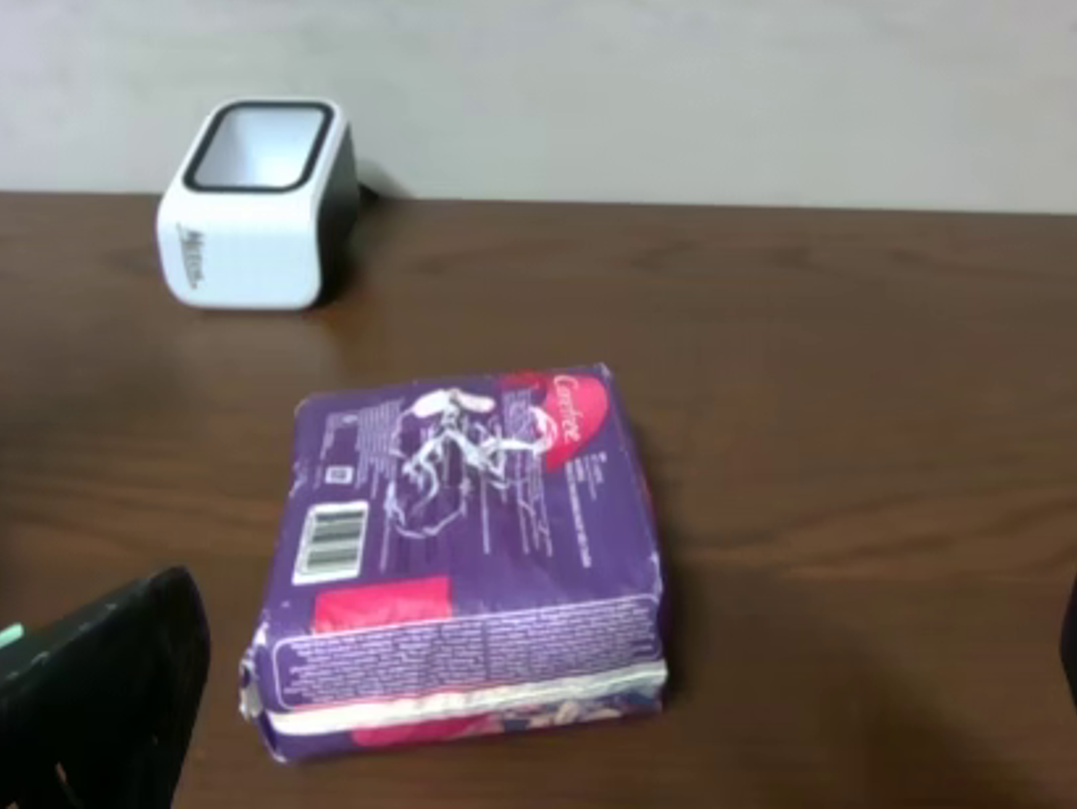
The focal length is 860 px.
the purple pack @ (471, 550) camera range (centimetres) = 24
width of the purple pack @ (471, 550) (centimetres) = 11
